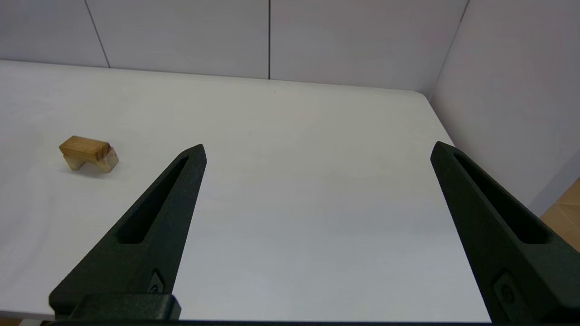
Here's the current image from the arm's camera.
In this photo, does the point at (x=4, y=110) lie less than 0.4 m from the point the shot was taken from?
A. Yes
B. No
B. No
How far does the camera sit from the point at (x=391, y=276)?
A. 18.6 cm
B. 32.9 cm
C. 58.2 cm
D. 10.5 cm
B. 32.9 cm
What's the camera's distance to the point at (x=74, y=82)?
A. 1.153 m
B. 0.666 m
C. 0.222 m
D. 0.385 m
B. 0.666 m
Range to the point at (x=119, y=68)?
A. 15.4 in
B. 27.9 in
B. 27.9 in
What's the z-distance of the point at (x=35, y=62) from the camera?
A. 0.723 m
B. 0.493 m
A. 0.723 m
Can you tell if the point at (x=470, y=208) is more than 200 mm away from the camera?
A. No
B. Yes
A. No
